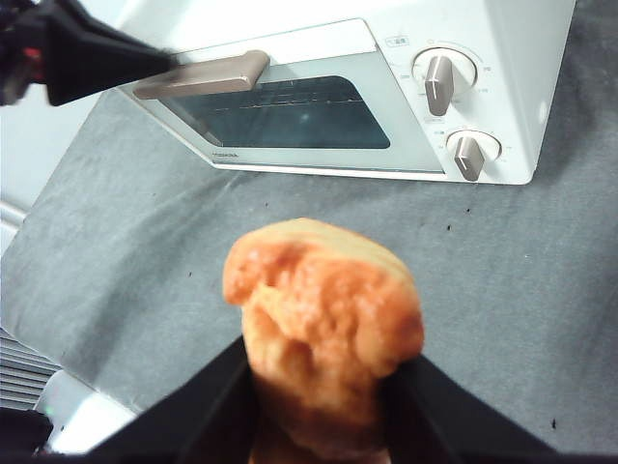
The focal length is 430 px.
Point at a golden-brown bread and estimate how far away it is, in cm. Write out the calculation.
Position in the image: (323, 320)
Endpoints: (244, 341), (423, 341)
Span in pixels = 423 - 244 = 179 px
Physical span ≈ 3.7 cm
Distance = focal length * physical span / span in pixels = 430 * 3.7 / 179 = 8.9 cm
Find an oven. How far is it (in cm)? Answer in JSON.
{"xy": [512, 58], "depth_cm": 24.3}
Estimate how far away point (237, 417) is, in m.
0.09
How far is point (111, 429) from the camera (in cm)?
46.9
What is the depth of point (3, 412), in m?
0.50
